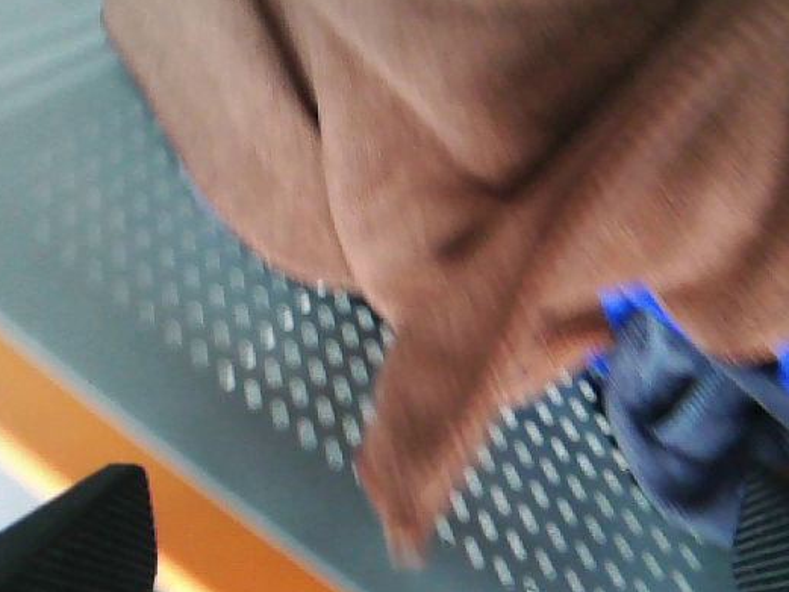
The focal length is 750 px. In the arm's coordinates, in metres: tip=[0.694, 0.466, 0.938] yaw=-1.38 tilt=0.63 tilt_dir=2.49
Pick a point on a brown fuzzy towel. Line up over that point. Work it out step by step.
Brown fuzzy towel: at (541, 159)
Going straight down, the gripper lands at: (612, 249)
Offset right in the image ≈ -0.021 m
Offset up in the image ≈ 0.016 m
Image right, in the arm's axes = (cos(yaw), sin(yaw)) = (cos(-1.38), sin(-1.38)) = (0.190, -0.982)
Image up, in the arm's axes = (-sin(yaw), cos(yaw)) = (0.982, 0.190)
Move = offset right × image right + offset up × image up = -0.021 × (0.190, -0.982) + 0.016 × (0.982, 0.190) = (0.012, 0.024) m
New position = tip + move = (0.694, 0.466) + (0.012, 0.024) = (0.706, 0.490) m
Length of the move = √(0.012² + 0.024²) = 0.027 m
Already lined up (within 0.02 m)? 0.027 ≥ 0.02, so no
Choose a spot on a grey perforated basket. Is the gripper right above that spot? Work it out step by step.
Grey perforated basket: at (194, 294)
Going straight down, the gripper lands at: (612, 249)
Offset right in the image ≈ -0.130 m
Offset up in the image ≈ -0.061 m
Image right, in the arm's axes = (cos(yaw), sin(yaw)) = (cos(-1.38), sin(-1.38)) = (0.190, -0.982)
Image up, in the arm's axes = (-sin(yaw), cos(yaw)) = (0.982, 0.190)
Move = offset right × image right + offset up × image up = -0.130 × (0.190, -0.982) + (-0.061) × (0.982, 0.190) = (-0.085, 0.116) m
New position = tip + move = (0.694, 0.466) + (-0.085, 0.116) = (0.609, 0.582) m
Length of the move = √((-0.085)² + 0.116²) = 0.144 m
Lined up (within 0.02 m)? 0.144 ≥ 0.02, so no
